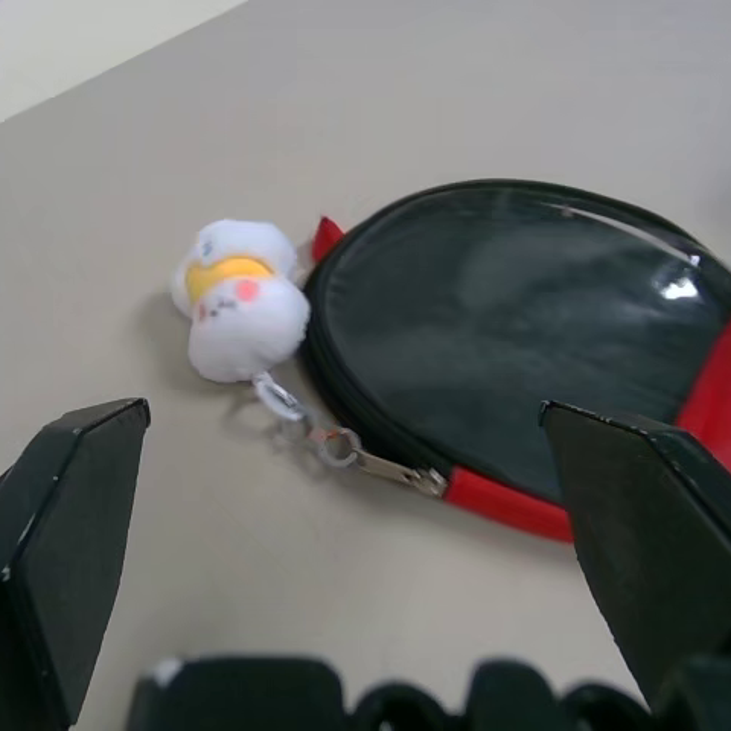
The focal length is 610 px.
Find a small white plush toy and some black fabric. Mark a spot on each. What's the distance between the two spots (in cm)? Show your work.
Small white plush toy: pixel (241, 297), depth ~ 21.4 cm
Black fabric: pixel (440, 334), depth ~ 23.2 cm
Difference in the image plane ~ 7.6 cm
Depth difference = 23.2 - 21.4 = 1.8 cm
Straight-line distance = sqrt(difference in the image plane**2 + depth difference**2) = sqrt(7.6**2 + 1.8**2) = 7.8 cm
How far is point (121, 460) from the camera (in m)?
0.088
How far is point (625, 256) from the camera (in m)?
0.262
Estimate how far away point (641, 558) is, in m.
0.074
